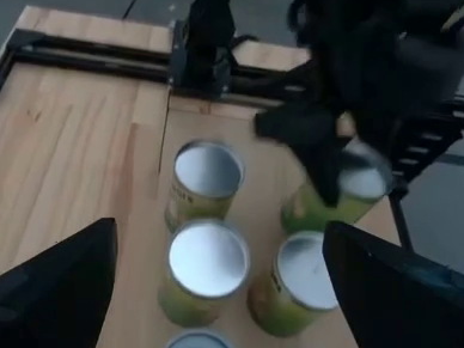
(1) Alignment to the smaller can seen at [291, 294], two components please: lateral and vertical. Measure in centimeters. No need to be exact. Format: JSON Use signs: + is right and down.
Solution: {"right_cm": 7, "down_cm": 14}
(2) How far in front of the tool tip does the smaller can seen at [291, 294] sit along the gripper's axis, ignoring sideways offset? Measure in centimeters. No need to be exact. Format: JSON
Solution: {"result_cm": 16}
